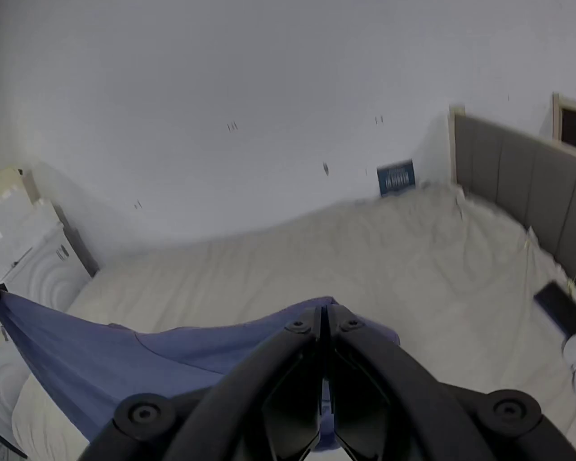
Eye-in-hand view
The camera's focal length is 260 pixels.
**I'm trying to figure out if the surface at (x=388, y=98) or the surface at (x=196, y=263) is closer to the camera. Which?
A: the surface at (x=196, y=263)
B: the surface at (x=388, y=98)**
B

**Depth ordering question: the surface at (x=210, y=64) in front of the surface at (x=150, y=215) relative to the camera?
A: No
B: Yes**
B

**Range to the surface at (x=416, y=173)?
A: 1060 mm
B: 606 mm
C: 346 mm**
A

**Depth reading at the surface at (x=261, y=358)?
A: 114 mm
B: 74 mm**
B

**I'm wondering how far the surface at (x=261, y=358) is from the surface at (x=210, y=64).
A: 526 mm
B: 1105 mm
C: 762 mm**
B

